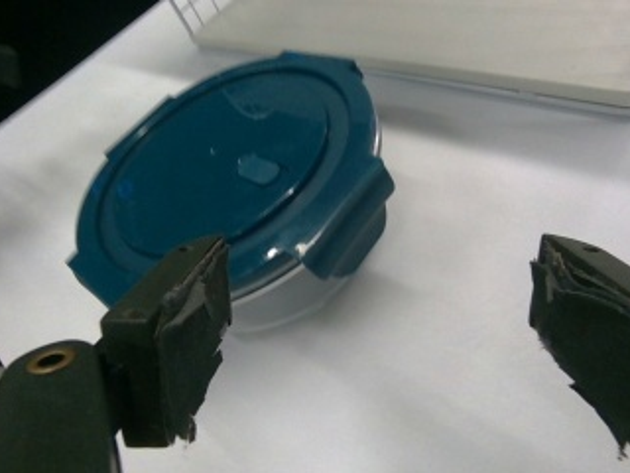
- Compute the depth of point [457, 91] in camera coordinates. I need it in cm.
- Estimated at 26.5 centimeters.
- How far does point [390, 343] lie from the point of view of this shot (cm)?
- Around 18.8 centimeters.
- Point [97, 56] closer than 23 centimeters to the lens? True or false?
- False.
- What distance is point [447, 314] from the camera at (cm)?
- Looks like 18.6 centimeters.
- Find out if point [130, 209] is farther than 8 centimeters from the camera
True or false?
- True.
